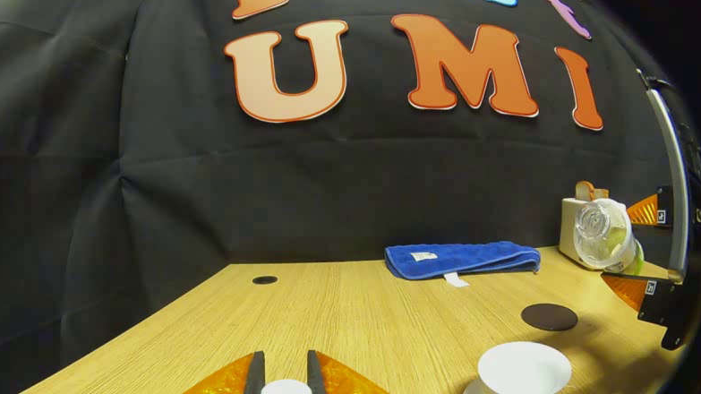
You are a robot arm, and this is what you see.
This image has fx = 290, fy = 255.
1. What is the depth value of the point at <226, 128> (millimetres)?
~643 millimetres
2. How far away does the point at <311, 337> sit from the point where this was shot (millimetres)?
~349 millimetres
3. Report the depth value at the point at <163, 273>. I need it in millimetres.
~609 millimetres
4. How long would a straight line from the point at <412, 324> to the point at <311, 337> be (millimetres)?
~153 millimetres
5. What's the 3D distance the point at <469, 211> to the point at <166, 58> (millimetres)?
~916 millimetres
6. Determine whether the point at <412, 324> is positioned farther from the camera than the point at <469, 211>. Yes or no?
no
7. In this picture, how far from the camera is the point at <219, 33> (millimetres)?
~617 millimetres
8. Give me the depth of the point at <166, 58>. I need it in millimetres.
~585 millimetres
